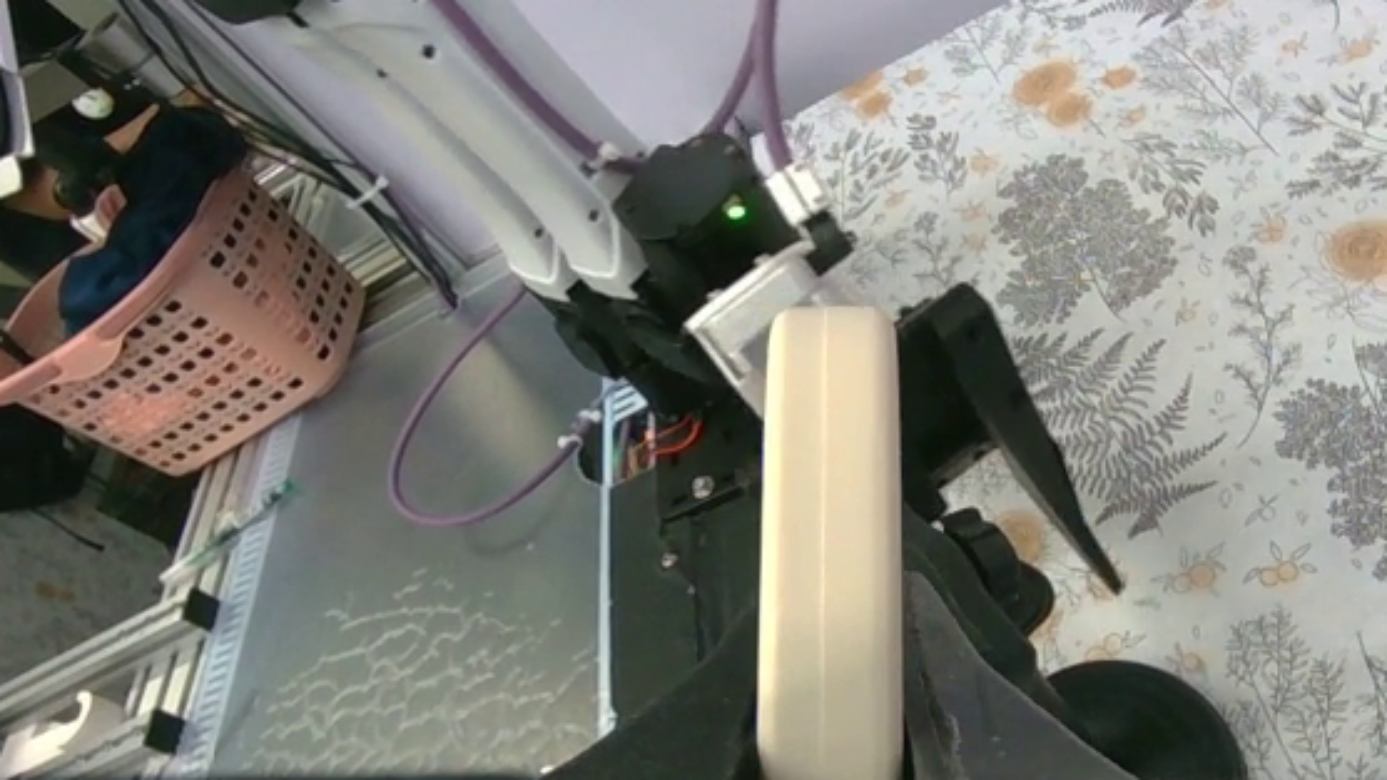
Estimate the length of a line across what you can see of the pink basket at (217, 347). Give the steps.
Actual size ≈ 26.8 cm
Edges: (49, 416), (324, 251)
Size in pixels = √((324 − 49)² + (416 − 251)²) = 321 px
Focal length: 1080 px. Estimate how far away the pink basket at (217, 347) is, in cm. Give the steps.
Depth = focal length × actual size ÷ size in pixels = 1080 × 26.8 ÷ 321 = 90.2 cm
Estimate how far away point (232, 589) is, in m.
0.859
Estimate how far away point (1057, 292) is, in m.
0.630
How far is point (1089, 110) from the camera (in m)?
0.707
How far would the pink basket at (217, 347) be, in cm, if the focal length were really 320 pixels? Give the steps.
Depth = focal length × actual size ÷ size in pixels = 320 × 26.8 ÷ 321 = 26.7 cm
